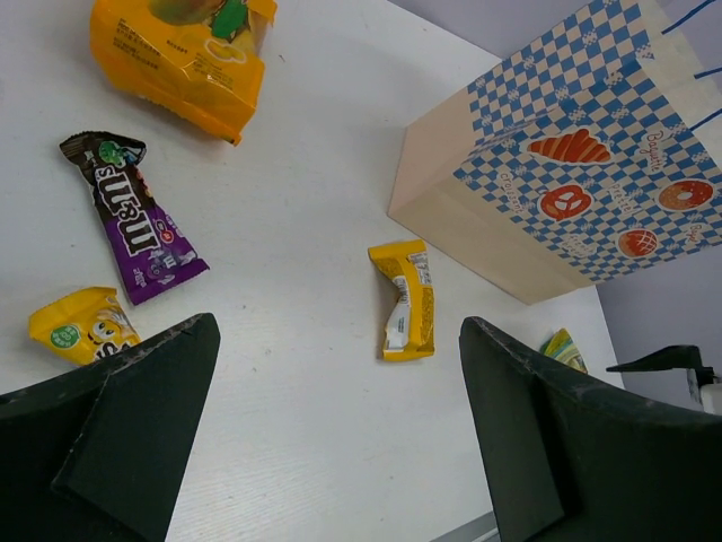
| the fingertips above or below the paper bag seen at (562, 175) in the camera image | Below. |
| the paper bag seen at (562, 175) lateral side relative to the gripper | Right. |
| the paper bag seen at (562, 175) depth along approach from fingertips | 25.5 centimeters. |
